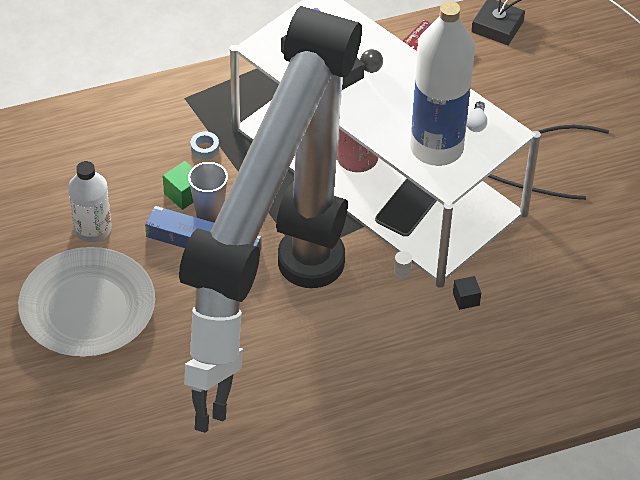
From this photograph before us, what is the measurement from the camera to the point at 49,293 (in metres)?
3.197

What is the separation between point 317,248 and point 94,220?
380 mm

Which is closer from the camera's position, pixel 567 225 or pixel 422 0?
pixel 567 225

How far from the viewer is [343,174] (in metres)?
3.365

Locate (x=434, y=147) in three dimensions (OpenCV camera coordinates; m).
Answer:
(0.183, -0.147, 3.086)

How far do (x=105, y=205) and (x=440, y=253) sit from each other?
56.3 cm

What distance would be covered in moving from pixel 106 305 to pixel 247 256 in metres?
0.468

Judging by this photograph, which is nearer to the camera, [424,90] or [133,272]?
[424,90]

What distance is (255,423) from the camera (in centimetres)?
305.1

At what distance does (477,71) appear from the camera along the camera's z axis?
11.604 feet

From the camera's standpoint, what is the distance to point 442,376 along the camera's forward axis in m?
3.113

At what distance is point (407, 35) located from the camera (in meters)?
3.592

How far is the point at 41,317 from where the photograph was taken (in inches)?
124.51

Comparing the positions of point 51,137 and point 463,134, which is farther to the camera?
point 51,137

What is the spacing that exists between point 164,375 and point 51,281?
10.47 inches

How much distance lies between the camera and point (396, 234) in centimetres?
328.4

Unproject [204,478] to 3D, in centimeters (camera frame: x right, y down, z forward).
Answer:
(-17.8, 36.8, 298.7)

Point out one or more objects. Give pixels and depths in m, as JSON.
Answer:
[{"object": "cube", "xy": [467, 292], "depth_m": 3.175}, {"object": "bottle", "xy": [89, 204], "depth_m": 3.196}]
